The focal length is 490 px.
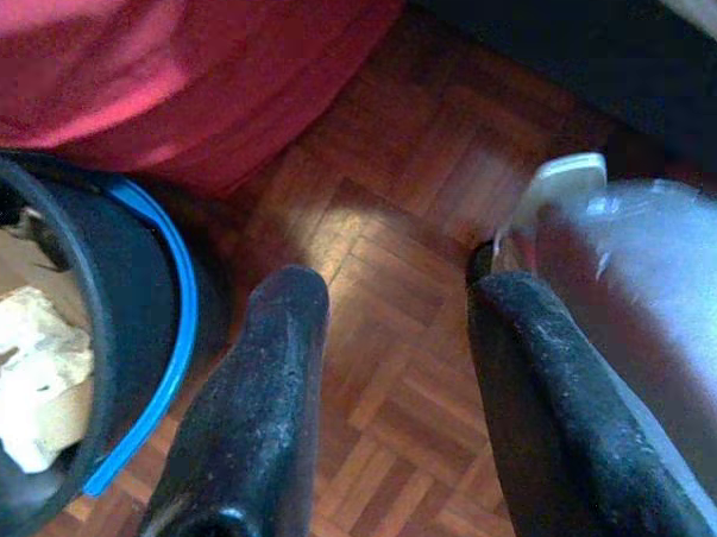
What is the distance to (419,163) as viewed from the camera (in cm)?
55.1

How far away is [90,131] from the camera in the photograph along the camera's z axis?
0.326 m

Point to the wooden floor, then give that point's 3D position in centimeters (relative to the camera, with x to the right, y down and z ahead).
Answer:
(384, 172), at (3.0, -11.2, 55.8)

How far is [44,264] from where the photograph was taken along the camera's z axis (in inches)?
15.21

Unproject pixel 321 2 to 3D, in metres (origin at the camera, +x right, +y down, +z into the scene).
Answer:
(-0.032, -0.228, 0.406)

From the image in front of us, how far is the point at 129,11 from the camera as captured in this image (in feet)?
0.912

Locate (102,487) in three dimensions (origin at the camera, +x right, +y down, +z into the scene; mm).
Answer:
(-171, 146, 320)

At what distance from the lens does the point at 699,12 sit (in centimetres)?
27.1

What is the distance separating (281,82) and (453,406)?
1.320 feet

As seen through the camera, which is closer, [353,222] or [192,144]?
[192,144]

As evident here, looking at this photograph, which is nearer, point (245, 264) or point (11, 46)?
point (11, 46)

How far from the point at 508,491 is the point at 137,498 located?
27.57 inches

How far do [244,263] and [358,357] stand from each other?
0.181 m

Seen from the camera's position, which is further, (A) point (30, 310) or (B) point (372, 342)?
(B) point (372, 342)

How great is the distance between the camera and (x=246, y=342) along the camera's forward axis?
6.9cm

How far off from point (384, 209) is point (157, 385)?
1.024 feet

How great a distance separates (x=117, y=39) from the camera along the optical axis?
285 mm

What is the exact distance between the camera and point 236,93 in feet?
1.316
